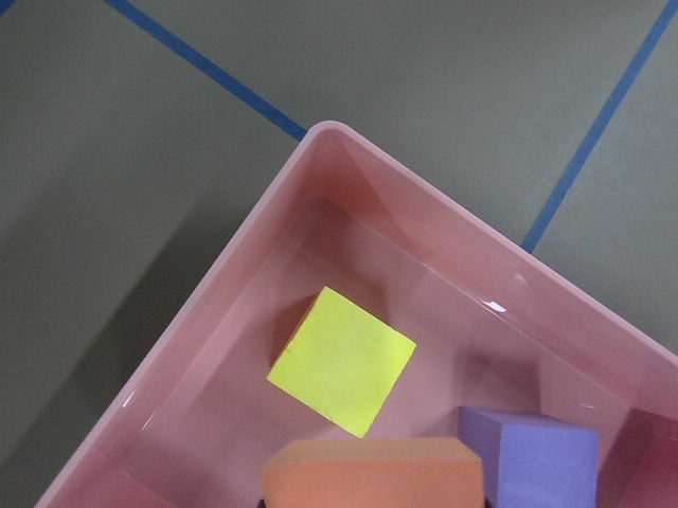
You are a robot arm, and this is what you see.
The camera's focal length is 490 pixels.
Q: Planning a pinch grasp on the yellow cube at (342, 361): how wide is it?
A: about 6.4 cm
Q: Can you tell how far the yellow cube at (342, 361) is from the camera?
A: about 27.2 cm
